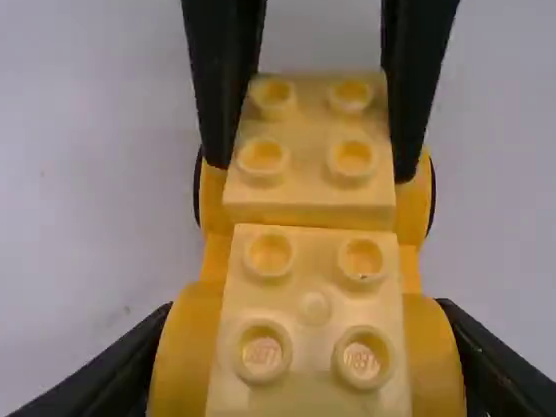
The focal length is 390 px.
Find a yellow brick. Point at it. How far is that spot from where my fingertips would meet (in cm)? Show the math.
Where the fingertips would meet: pixel (306, 322), depth ≈ 9.5 cm
Yellow brick: pixel (312, 342), depth ≈ 6.4 cm
Ahead = object depth - fingertip depth = 6.4 - 9.5 = -3.1 cm
Right of the fingertips ≈ 0.1 cm
Down from the fingertips ≈ -0.8 cm
Total distance = √(ahead² + right² + down²) = √((-3.1)² + 0.1² + (-0.8)²) = 3.2 cm
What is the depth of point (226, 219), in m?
0.093
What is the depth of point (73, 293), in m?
0.105
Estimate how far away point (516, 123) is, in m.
0.149
